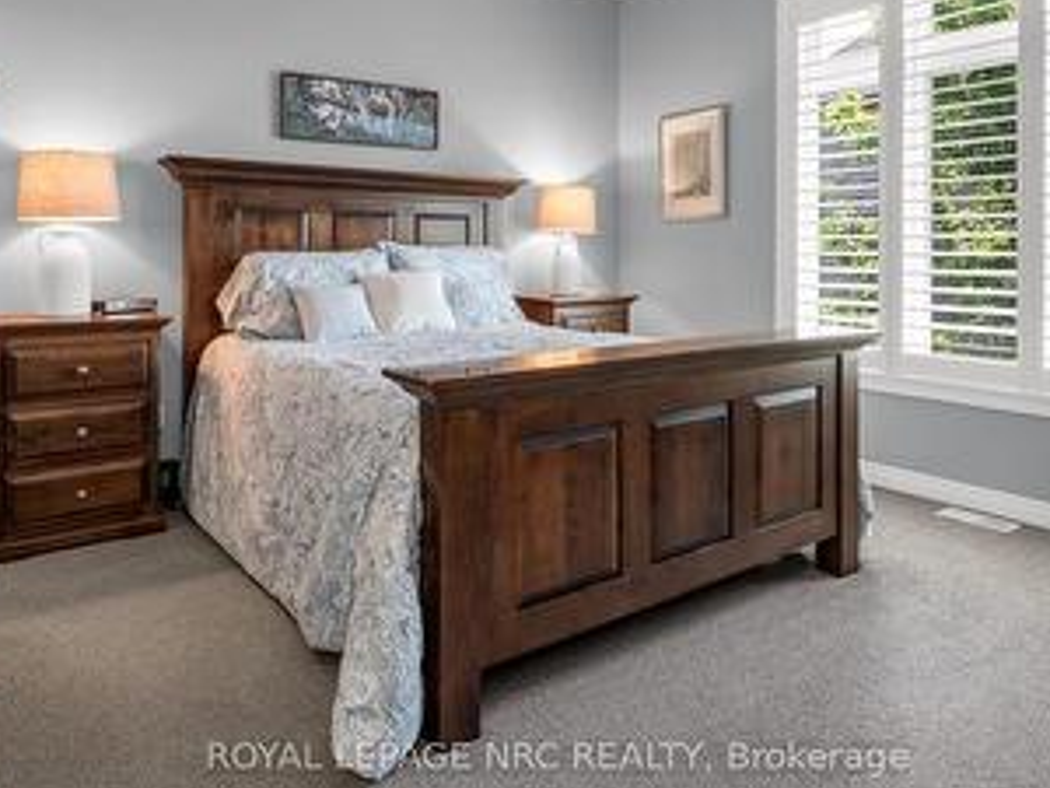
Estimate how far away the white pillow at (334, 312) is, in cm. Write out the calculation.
Endpoints: (296, 313), (372, 314)
Physical size ≈ 31.9 cm
Size in pixels = √((372 - 296)² + (314 - 313)²) = 76 px
Focal length ≈ 850 px
Distance = focal length · physical size / size in pixels = 850 · 31.9 / 76 = 356.8 cm
